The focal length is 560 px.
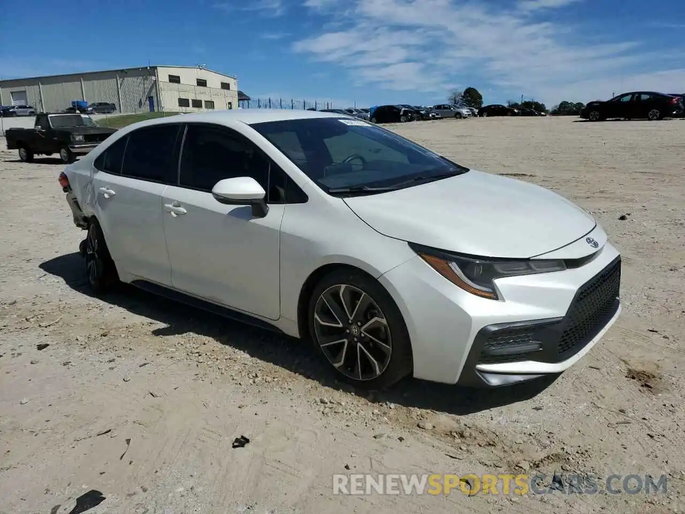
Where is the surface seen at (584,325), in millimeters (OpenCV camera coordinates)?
(1366, 388, 3152)

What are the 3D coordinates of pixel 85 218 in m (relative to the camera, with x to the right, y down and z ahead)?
(-2.48, -0.37, 5.39)

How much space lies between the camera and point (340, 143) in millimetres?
4168

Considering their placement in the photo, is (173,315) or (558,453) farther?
(173,315)

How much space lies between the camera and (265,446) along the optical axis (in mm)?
2963

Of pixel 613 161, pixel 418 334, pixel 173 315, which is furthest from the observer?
pixel 613 161

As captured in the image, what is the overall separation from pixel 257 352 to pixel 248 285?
1.87 ft

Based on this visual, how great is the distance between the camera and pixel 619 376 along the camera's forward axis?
3.48 metres

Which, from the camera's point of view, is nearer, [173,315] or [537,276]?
[537,276]

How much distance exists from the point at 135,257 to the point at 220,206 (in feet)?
4.23

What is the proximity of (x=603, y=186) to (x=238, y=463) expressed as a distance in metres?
9.37

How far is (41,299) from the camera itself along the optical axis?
5.46 meters

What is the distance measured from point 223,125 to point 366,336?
194cm

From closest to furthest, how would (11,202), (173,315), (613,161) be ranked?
(173,315)
(11,202)
(613,161)

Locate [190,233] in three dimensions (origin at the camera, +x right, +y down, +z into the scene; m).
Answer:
(-1.12, -0.18, 4.11)

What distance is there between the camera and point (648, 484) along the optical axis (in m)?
2.55

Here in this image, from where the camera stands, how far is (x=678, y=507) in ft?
7.87

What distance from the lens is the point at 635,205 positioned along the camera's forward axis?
8273 mm

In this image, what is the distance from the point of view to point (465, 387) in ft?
11.2

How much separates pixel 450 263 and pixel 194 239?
2.02 meters

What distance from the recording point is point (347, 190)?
349 centimetres

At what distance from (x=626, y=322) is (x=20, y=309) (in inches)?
208
